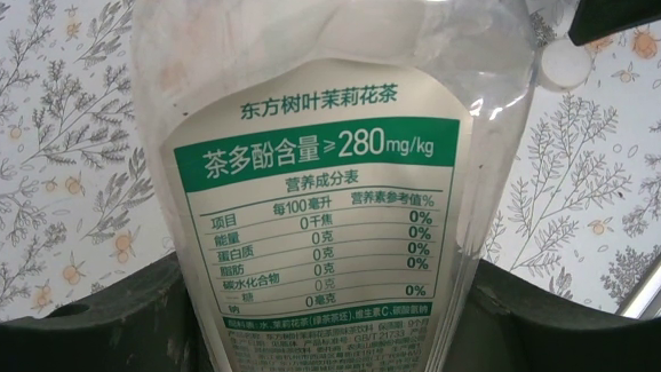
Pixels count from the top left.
Prompt: To head to the white cap seen at (x=565, y=63), should the label move down or up in the image?
Response: Up.

Prompt: Reply with right or left: which side of the white cap seen at (x=565, y=63) is the label on in the image?
Response: Left.

Prompt: If the white cap seen at (x=565, y=63) were pushed to the label, would it move closer to the viewer or farther from the viewer?
Response: Closer.

Prompt: Is the white cap seen at (x=565, y=63) too wide for the jaws at an opening of 20 mm? (yes/no)
Response: Yes.

